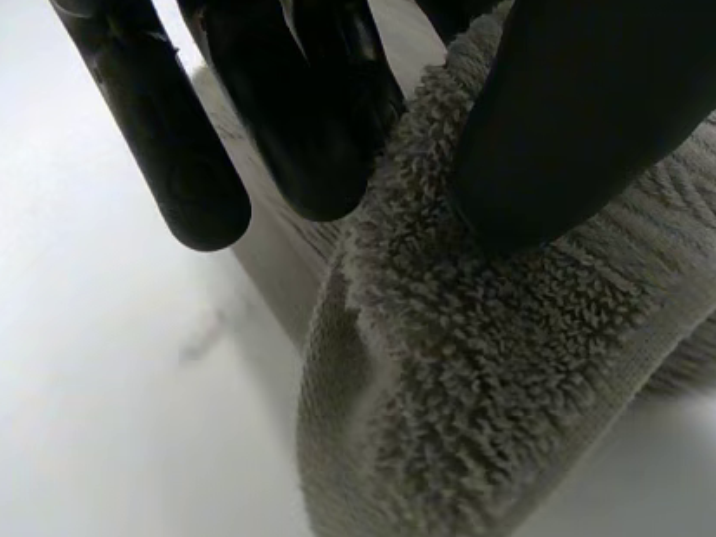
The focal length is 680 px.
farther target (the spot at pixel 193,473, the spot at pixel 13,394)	the spot at pixel 13,394
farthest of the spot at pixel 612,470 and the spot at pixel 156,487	the spot at pixel 156,487
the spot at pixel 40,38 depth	0.404 meters
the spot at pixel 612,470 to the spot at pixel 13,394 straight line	0.181 meters
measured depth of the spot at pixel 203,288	0.209 meters
